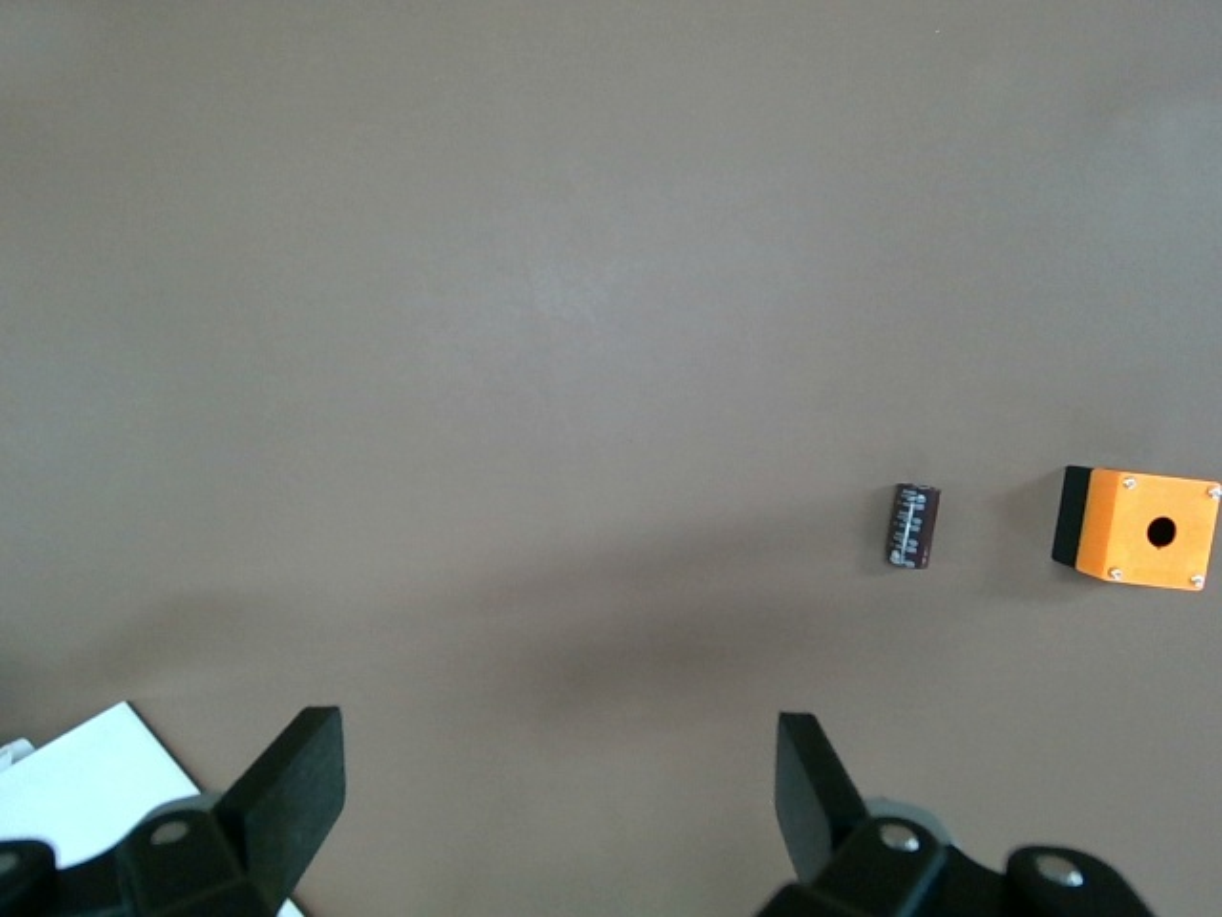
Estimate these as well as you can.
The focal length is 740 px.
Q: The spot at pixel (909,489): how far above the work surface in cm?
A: 1.7 cm.
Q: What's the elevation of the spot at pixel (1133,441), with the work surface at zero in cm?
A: 0.0 cm.
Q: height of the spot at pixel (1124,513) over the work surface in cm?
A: 5.9 cm.
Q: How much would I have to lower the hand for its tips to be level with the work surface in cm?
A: 40.8 cm.
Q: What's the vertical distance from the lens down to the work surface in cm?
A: 56.5 cm.
